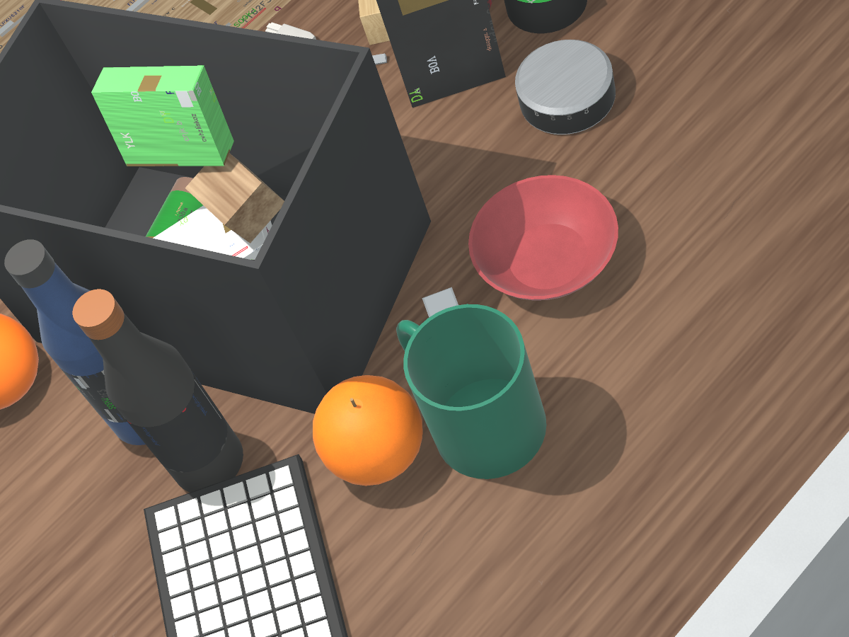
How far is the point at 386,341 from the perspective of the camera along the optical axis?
3.924 ft

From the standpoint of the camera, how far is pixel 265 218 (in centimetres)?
115.4

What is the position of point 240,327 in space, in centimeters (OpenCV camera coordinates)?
(-13.7, 0.7, 108.0)

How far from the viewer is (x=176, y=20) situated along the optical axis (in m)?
1.129

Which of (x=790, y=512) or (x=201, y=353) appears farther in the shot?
(x=201, y=353)

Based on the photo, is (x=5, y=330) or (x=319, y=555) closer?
(x=319, y=555)

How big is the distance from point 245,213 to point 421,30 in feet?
0.802

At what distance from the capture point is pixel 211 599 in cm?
108.7

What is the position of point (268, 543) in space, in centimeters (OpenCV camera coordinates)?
(-11.8, 17.0, 110.1)

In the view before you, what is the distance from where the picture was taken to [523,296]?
1151 mm

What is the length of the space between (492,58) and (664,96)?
15.6 cm

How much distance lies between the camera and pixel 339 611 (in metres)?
1.069

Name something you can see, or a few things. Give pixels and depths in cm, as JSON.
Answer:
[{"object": "bowl", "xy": [543, 237], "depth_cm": 121.3}, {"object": "box", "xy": [163, 116], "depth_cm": 109.2}]

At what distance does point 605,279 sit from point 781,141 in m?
0.195

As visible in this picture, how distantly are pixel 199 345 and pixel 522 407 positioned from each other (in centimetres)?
26.5

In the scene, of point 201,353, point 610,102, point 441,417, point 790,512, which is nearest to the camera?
point 790,512

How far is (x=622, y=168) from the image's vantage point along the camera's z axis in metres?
1.238

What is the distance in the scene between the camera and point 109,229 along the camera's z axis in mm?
1030
